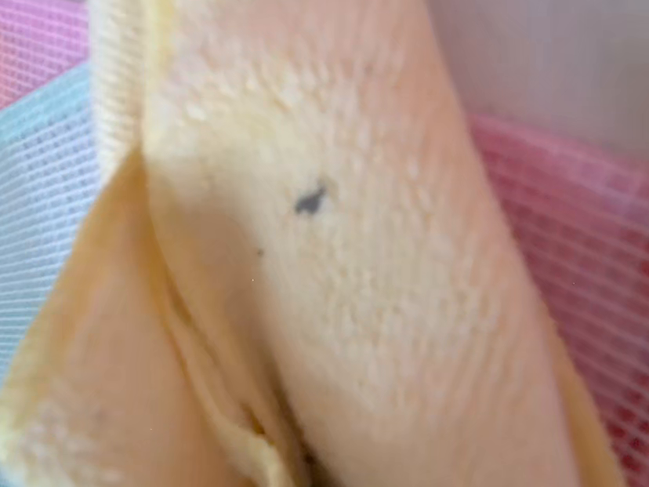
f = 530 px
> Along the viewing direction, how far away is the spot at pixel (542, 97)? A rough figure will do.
~7 cm.
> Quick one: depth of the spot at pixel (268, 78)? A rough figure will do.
~7 cm.
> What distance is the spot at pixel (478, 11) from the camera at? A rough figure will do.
~7 cm.
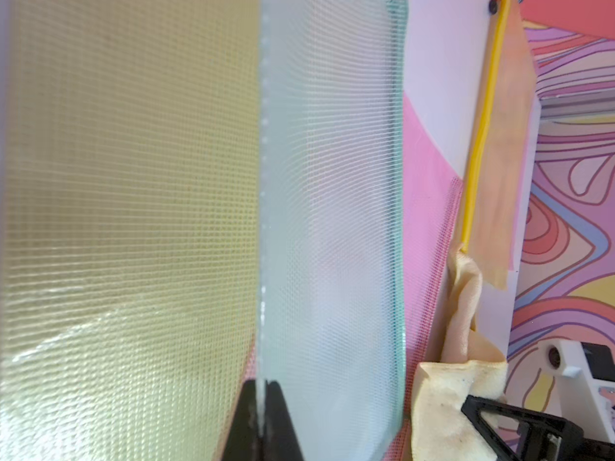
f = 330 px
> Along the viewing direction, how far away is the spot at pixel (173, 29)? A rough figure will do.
~12 cm.
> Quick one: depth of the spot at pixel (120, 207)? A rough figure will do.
~12 cm.
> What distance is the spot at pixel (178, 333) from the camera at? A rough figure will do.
~15 cm.
